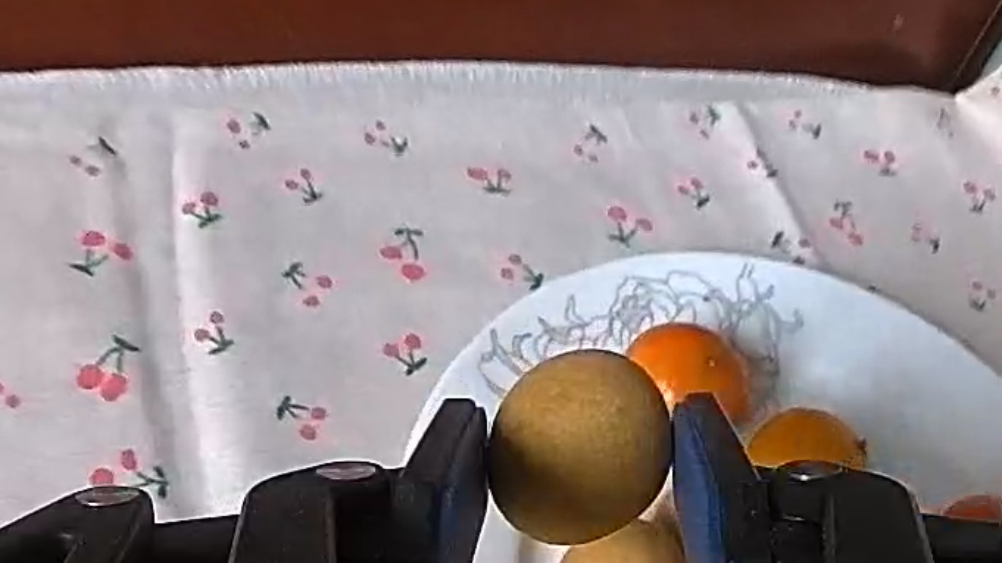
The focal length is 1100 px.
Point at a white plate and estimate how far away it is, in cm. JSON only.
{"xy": [942, 427], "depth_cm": 29.9}
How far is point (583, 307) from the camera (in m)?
0.28
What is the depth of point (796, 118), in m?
0.39
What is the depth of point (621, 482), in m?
0.14
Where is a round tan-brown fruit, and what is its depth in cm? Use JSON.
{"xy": [583, 427], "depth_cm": 14.3}
